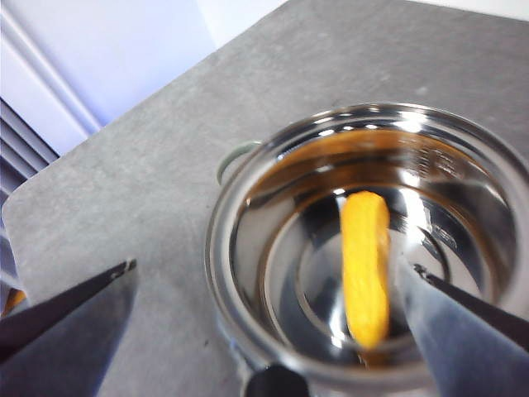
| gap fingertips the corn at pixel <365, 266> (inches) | 7.2 |
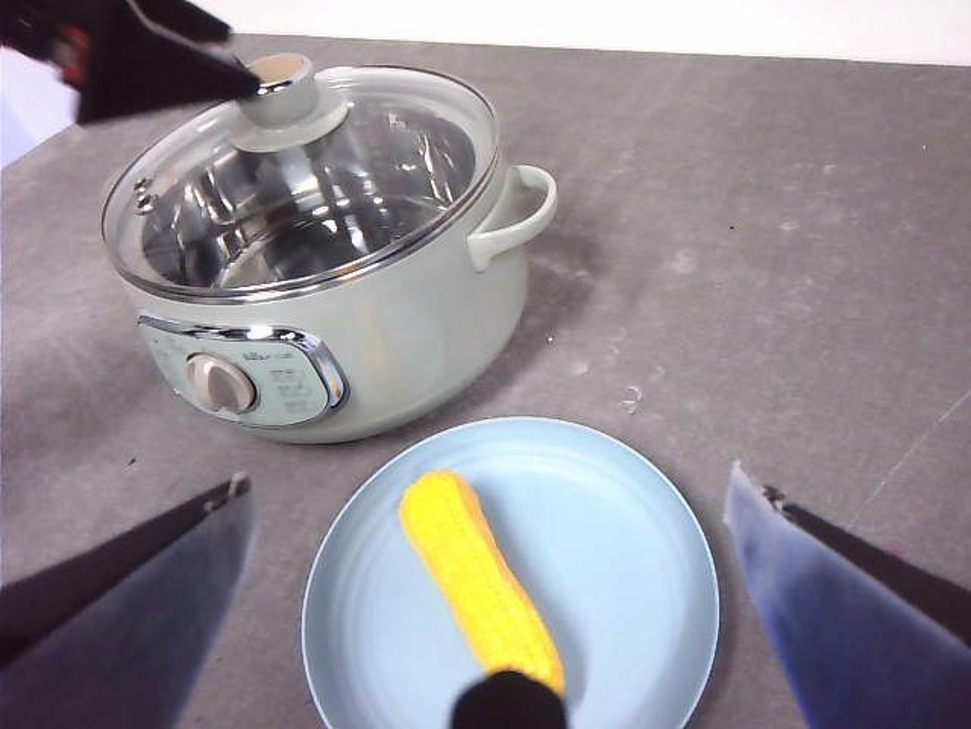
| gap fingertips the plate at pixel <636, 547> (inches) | 9.7 |
